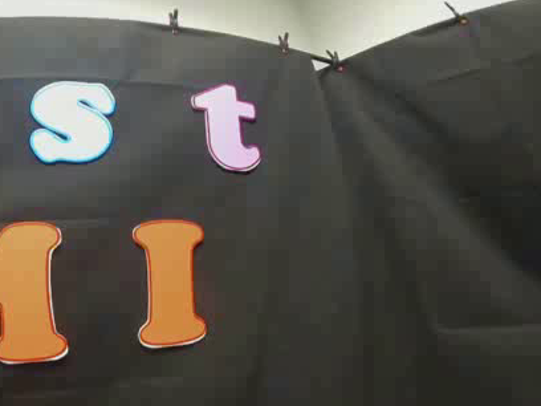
How far off is the point at <381, 338> from whoever took this picture in centimeters?
=> 113.9
How distant is the point at <381, 338> from the point at <397, 377> in centimeters?
=> 13.1
Give me the range from the camera to the point at <397, 377>. (in centimeters)
=> 107.8
